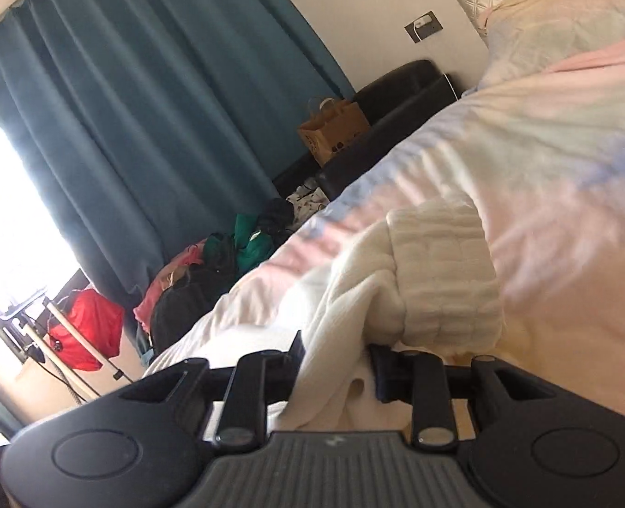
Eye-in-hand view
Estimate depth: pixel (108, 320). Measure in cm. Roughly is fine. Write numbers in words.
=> one hundred fifteen centimetres
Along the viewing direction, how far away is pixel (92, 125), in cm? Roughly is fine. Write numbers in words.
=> one hundred twenty-four centimetres
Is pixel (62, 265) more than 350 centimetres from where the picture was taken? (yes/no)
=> no
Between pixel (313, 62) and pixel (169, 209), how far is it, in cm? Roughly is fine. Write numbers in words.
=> one hundred two centimetres
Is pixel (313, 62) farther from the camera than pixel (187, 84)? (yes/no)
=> yes
